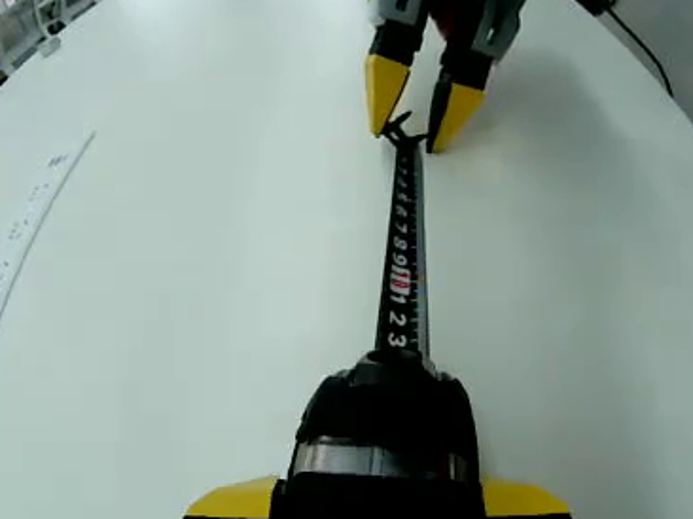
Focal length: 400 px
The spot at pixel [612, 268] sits 7.2 inches from the camera.
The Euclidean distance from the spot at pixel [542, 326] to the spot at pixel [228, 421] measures 6.0 inches.
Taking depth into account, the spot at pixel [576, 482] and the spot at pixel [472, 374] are 2.7 inches apart.
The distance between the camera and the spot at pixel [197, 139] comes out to 11.4 inches.
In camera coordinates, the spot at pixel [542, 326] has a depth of 6.7 inches.
